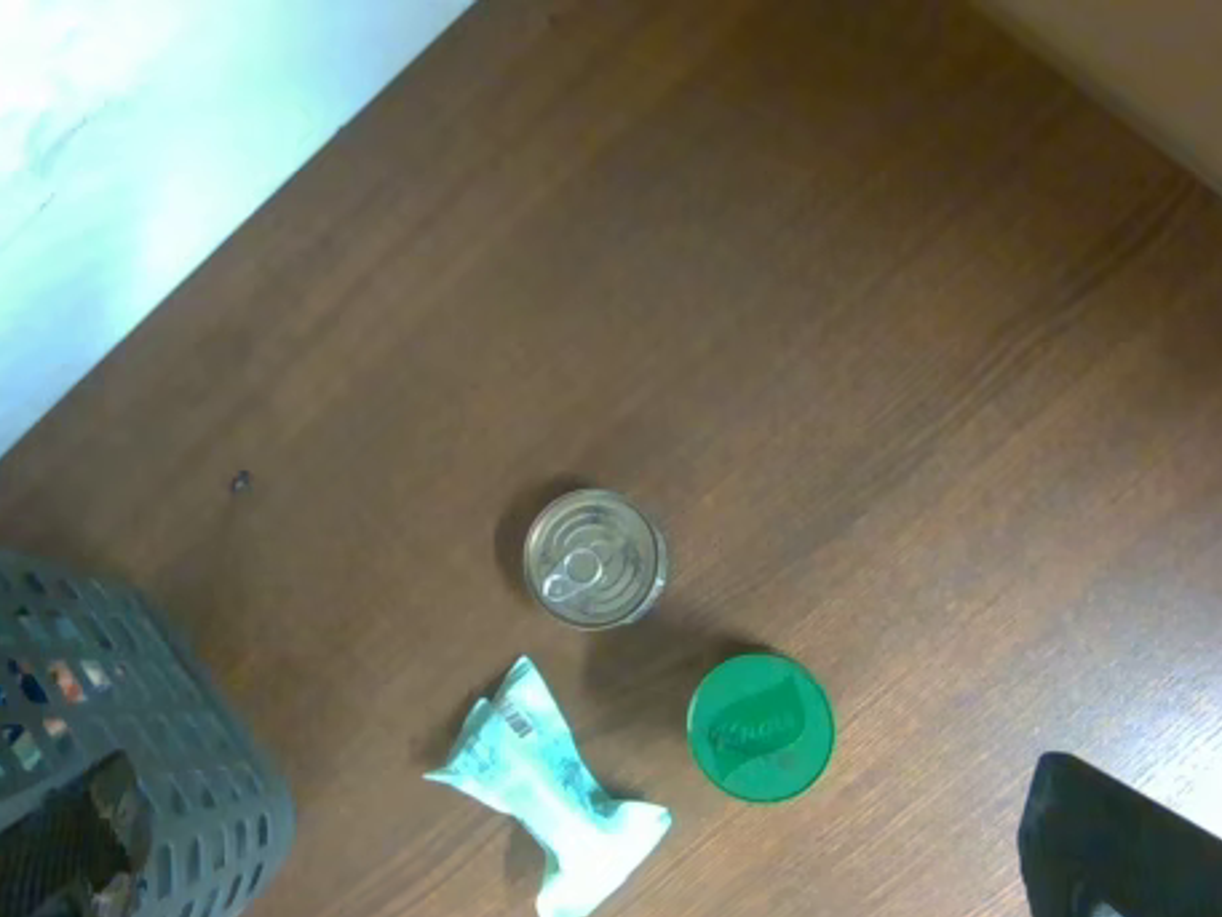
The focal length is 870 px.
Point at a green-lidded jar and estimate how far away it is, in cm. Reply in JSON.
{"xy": [760, 720], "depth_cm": 38.8}
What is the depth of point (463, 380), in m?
0.540
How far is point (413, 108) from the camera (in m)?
0.583
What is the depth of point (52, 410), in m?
0.604
